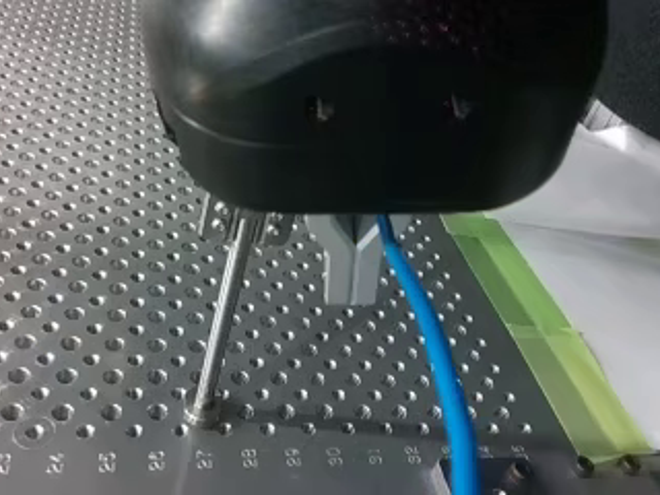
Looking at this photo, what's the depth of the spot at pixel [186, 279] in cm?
Roughly 35.2 cm from the viewpoint.

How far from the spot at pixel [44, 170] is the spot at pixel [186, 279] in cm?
Around 12.8 cm.

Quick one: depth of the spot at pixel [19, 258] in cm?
Its depth is about 33.0 cm.

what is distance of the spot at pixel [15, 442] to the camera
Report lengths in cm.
24.8 cm or so.

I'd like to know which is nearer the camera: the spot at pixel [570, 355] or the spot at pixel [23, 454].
The spot at pixel [23, 454] is closest.

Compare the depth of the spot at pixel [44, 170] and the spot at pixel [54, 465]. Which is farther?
The spot at pixel [44, 170] is further.

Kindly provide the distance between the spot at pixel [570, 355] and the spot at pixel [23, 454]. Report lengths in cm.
About 30.7 cm.

